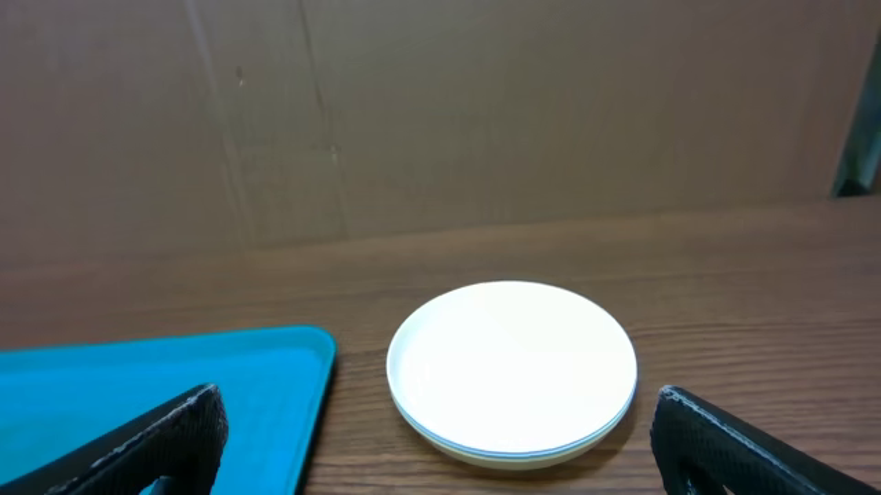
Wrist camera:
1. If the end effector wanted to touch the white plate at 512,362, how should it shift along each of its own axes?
Right 6.0 centimeters / down 16.3 centimeters / forward 21.6 centimeters.
